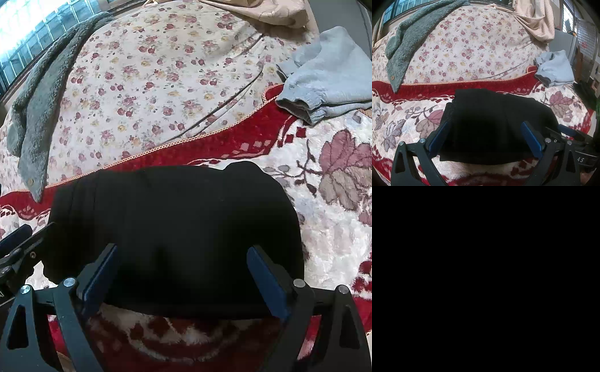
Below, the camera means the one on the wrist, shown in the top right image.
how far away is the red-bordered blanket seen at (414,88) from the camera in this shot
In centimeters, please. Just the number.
35.5
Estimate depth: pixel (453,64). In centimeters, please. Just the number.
41.1
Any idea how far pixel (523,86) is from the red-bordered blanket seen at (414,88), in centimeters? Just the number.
62.1
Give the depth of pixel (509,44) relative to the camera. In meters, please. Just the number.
0.503
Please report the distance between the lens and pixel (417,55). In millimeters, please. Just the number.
348
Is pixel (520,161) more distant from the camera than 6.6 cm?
Yes
